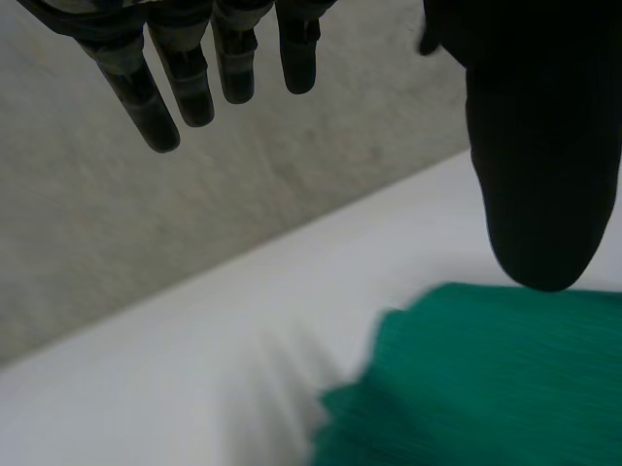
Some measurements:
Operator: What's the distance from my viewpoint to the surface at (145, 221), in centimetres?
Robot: 62.7 centimetres
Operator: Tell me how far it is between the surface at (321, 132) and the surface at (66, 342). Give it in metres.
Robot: 0.551 metres
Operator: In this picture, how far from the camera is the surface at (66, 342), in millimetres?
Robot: 601 millimetres
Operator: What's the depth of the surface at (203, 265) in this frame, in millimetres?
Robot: 671 millimetres
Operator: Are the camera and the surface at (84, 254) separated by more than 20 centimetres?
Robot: yes
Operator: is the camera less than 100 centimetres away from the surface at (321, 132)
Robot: yes
